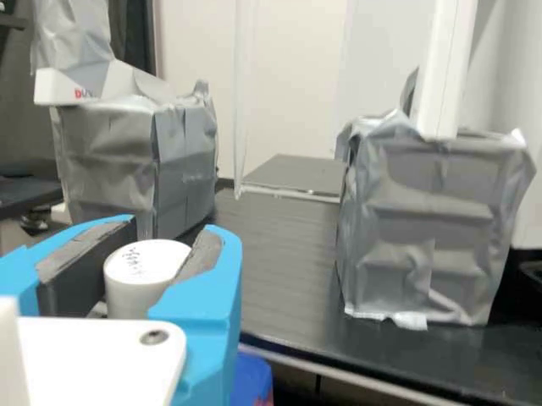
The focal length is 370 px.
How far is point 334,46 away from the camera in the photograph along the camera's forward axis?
0.97 metres

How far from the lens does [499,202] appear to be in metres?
0.20

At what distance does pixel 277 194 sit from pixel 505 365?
317 mm

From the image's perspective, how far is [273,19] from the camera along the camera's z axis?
1.00 meters

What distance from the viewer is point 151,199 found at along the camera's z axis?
282 mm

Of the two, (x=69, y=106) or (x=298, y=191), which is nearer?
(x=69, y=106)

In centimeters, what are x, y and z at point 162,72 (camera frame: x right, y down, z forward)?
(-35.4, -41.3, 117.3)

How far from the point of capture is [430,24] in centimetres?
19.8

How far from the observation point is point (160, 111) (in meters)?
0.27

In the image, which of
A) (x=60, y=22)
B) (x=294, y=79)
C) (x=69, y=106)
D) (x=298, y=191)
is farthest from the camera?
(x=294, y=79)

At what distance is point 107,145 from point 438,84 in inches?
9.05

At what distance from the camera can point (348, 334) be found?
8.44 inches

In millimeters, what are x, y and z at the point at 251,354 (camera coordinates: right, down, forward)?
(-13, 86, 209)

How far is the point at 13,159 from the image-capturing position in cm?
46.8

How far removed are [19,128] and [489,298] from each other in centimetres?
118.7

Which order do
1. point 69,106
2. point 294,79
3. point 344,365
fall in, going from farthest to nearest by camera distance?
point 294,79 → point 69,106 → point 344,365

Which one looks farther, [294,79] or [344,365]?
[294,79]

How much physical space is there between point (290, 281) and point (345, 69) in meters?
0.35

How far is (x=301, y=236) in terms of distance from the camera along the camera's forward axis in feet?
1.12

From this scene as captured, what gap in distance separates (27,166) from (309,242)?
1.151ft

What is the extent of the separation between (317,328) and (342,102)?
1.215ft

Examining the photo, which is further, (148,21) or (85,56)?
(148,21)

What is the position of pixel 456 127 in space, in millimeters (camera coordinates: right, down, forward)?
(94, -39, 193)
